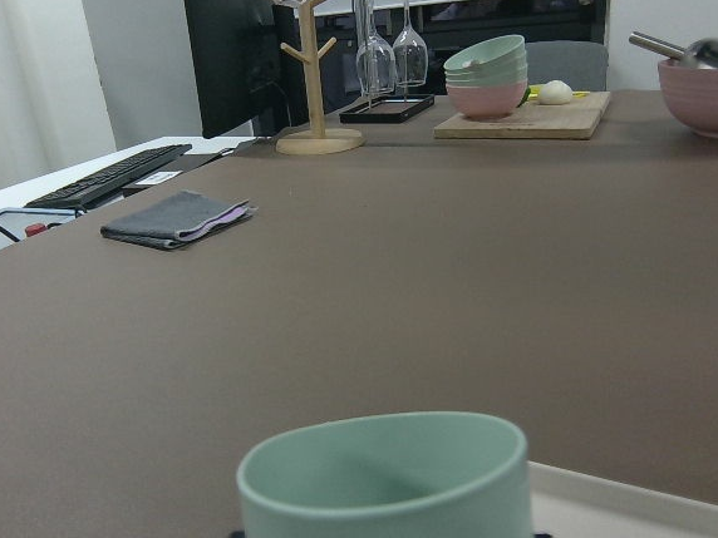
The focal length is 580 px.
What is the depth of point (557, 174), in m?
0.697
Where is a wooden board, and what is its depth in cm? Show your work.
Pixel: (573, 121)
Endpoints: (440, 137), (601, 114)
Size in pixels = √((601 - 440)² + (137 - 114)²) = 163 px
Physical size ≈ 25.3 cm
Depth = focal length × physical size / size in pixels = 580 × 25.3 / 163 = 90.0 cm
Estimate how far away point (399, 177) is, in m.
0.750
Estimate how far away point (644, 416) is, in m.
0.298
